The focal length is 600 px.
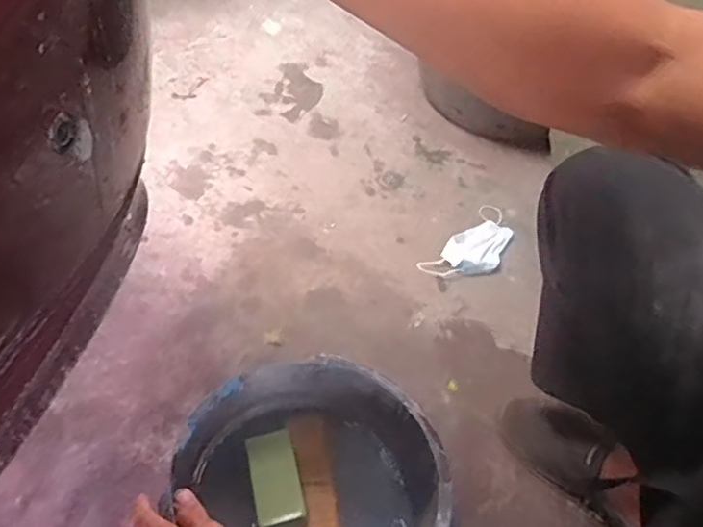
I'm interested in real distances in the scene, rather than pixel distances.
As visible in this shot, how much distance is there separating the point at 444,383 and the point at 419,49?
663mm

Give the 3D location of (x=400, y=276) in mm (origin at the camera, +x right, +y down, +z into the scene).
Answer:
(84, 22, 1047)

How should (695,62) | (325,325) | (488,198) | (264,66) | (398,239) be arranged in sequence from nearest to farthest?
(695,62) → (325,325) → (398,239) → (488,198) → (264,66)

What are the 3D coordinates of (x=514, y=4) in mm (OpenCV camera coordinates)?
(77, -123, 291)

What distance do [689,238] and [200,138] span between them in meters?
0.962

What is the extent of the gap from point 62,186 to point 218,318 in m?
0.620

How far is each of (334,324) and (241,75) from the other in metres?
0.722

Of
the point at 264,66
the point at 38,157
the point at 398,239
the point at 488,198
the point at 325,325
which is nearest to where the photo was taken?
the point at 38,157

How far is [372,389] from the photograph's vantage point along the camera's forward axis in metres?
0.645

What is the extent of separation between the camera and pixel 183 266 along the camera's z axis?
100.3 cm

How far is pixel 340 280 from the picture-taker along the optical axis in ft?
3.373

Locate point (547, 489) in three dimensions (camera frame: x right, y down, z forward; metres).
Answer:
(0.262, 0.302, 0.824)

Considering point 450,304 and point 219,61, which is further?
point 219,61

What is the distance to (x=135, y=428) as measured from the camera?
2.701ft

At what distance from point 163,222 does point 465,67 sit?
849mm

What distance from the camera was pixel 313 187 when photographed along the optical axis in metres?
1.178

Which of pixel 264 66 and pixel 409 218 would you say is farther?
pixel 264 66

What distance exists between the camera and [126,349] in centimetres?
89.8

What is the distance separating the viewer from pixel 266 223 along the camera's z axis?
3.572 feet

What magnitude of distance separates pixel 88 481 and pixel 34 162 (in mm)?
598

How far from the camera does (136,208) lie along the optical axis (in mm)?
473

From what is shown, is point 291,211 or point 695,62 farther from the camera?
point 291,211

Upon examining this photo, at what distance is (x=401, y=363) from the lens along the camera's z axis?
0.924m
